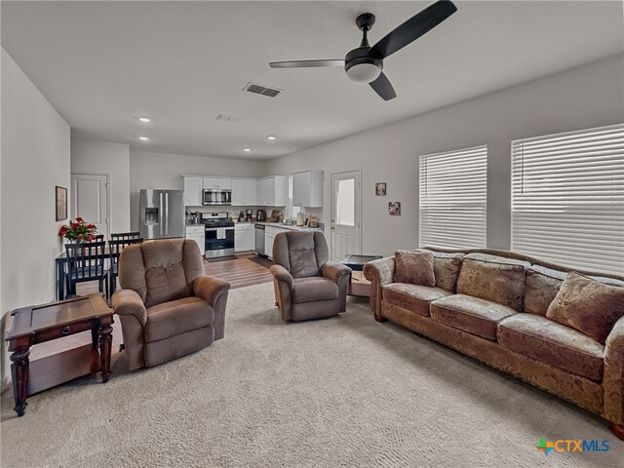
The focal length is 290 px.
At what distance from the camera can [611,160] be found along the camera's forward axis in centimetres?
274

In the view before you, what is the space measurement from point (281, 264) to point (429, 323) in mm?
1918

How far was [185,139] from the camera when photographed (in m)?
5.98

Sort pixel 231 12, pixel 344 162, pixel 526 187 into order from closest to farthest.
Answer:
pixel 231 12
pixel 526 187
pixel 344 162

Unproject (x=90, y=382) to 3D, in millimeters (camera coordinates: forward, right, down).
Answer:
(2357, -1792, 1201)

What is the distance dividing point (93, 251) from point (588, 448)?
592 cm

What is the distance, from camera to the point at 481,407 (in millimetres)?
2102

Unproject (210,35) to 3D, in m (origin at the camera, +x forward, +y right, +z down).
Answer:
(2.32, -0.81, -1.58)

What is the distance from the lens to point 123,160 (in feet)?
20.6

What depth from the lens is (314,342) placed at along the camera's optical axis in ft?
10.0

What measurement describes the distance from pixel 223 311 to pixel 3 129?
244cm

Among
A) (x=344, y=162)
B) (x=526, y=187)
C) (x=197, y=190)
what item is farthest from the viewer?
(x=197, y=190)

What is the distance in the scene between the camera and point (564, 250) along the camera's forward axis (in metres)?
3.05

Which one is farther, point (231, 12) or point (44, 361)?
point (44, 361)

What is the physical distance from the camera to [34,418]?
1957 millimetres

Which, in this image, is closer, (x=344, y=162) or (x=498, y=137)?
(x=498, y=137)

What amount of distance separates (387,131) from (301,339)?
3.62 meters

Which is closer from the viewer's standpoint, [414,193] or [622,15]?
[622,15]

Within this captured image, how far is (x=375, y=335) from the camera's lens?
3221mm

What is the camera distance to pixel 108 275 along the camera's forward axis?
416 cm

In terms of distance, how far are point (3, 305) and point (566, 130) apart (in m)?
5.37

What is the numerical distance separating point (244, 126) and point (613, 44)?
4472 millimetres

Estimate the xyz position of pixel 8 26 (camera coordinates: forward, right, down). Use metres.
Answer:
(2.19, -2.28, -1.56)
